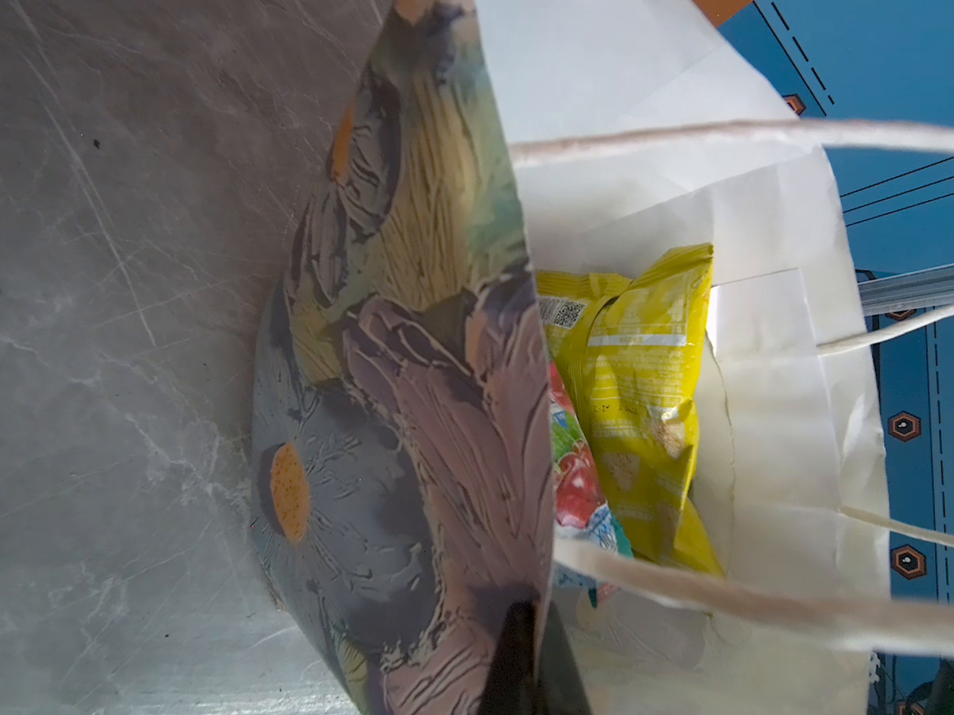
Euclidean distance to the yellow packet at pixel (x=625, y=330) from fingertips ... 5 inches
